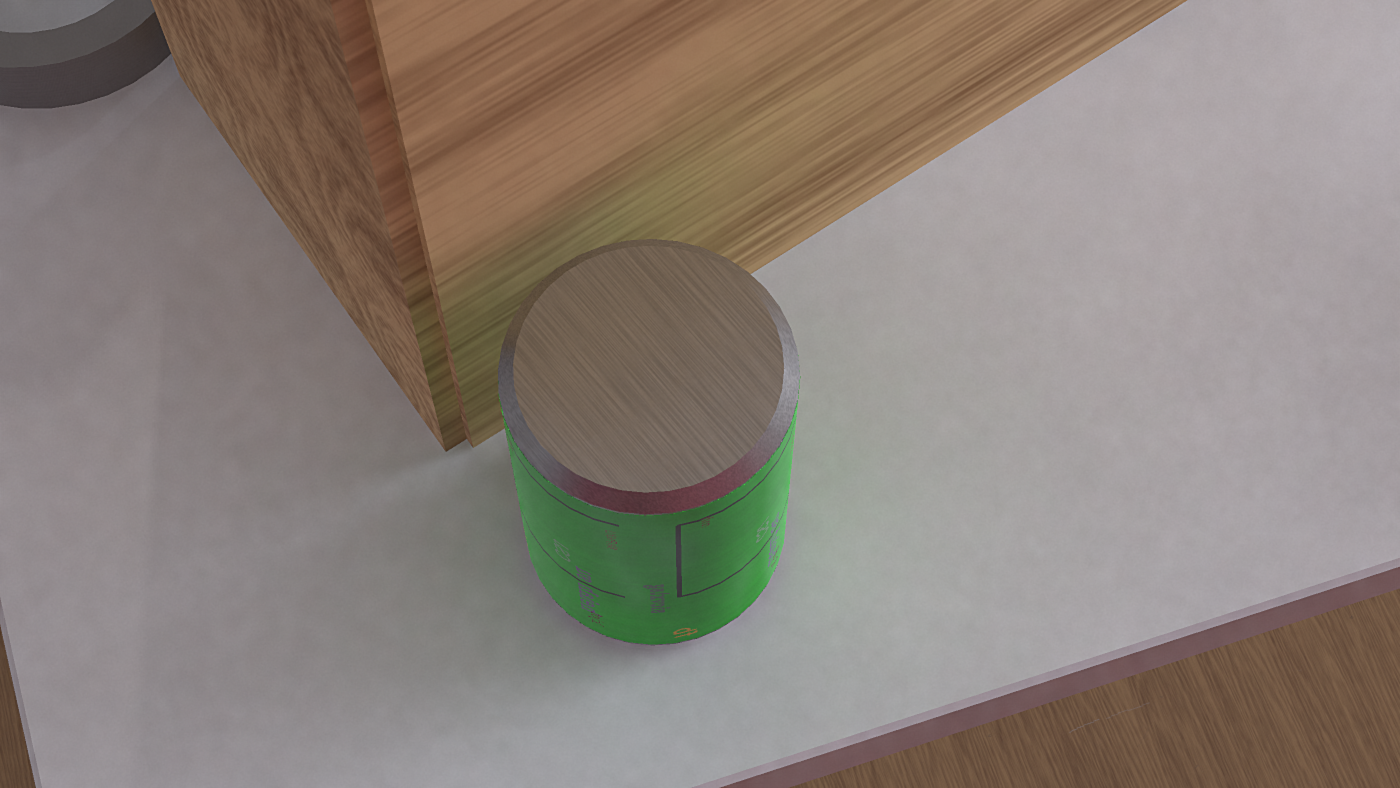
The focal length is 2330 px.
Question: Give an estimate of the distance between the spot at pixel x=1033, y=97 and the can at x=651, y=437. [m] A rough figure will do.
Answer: 0.23 metres

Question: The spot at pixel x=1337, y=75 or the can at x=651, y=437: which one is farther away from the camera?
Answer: the spot at pixel x=1337, y=75

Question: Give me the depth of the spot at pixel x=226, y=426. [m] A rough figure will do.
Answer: 0.68 metres

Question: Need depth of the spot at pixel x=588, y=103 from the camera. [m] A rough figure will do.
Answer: 0.55 metres

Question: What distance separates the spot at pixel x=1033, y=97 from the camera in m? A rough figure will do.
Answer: 0.72 metres

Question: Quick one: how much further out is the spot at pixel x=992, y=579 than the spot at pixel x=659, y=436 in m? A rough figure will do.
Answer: 0.10 metres

